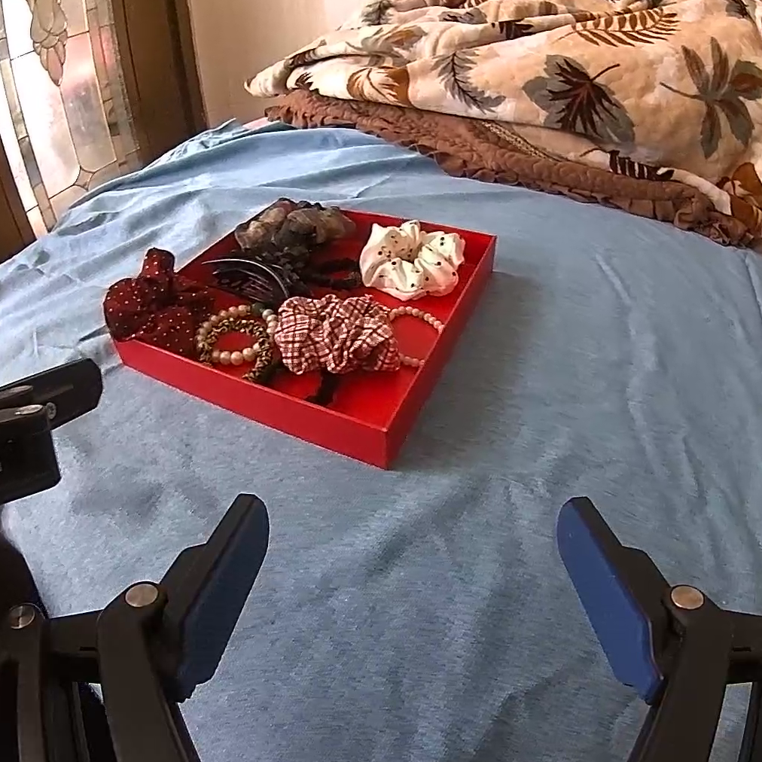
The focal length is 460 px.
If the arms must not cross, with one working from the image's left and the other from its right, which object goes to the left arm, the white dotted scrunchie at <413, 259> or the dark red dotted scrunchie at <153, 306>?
The dark red dotted scrunchie
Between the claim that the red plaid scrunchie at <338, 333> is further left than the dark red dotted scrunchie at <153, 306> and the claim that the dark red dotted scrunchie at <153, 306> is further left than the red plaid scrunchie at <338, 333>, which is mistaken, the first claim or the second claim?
The first claim
